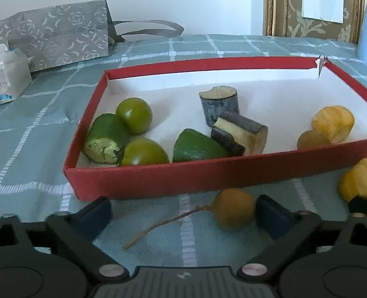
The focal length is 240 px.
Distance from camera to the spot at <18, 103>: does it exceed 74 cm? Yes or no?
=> No
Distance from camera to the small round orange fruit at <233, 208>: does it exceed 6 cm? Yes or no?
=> Yes
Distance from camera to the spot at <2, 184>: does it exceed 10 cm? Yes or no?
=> Yes
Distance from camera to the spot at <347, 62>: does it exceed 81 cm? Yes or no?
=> No
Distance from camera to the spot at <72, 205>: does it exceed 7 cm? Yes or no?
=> Yes
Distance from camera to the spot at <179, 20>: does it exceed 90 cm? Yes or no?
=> No
